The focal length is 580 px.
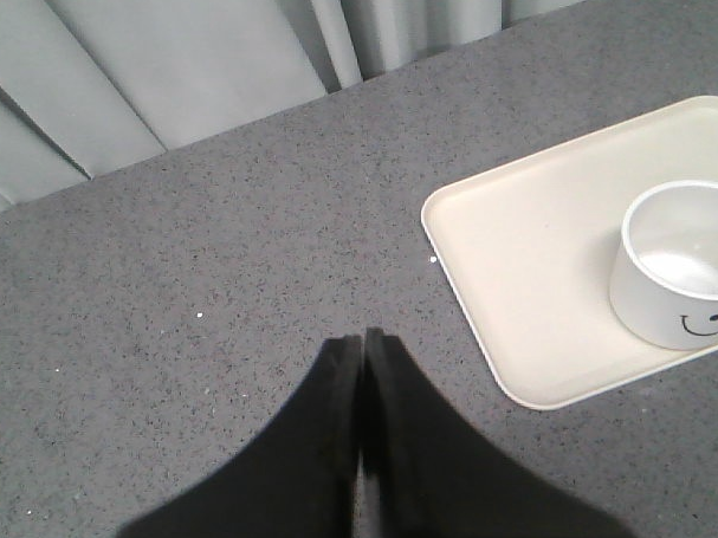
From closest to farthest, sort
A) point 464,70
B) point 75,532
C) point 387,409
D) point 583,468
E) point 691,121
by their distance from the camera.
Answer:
point 387,409 → point 583,468 → point 75,532 → point 691,121 → point 464,70

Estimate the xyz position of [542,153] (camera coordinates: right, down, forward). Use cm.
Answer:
(16.8, -10.6, 52.7)

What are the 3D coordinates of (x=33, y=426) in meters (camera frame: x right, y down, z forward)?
(-0.271, 0.131, 0.496)

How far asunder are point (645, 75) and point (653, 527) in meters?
0.42

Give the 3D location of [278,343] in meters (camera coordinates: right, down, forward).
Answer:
(-0.068, 0.062, 0.492)

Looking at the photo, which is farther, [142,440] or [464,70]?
[464,70]

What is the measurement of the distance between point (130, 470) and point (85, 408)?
0.244 ft

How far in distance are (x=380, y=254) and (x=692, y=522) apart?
0.966 ft

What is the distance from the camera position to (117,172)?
0.65 metres

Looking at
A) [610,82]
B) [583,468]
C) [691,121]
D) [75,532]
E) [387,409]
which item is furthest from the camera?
[610,82]

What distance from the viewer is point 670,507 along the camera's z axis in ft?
1.22

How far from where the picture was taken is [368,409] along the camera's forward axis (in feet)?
0.35

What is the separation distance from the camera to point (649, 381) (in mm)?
416

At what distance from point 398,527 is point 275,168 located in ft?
1.84

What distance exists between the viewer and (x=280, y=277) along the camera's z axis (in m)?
0.53

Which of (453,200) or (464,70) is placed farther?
(464,70)

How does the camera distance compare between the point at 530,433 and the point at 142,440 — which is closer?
the point at 530,433

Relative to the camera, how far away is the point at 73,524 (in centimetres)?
44.4

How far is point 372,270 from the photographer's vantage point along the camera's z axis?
0.51 metres

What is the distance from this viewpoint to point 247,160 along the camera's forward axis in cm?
61.7

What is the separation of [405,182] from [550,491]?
1.660ft

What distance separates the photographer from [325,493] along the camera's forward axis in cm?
6.3

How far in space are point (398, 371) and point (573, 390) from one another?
1.181ft
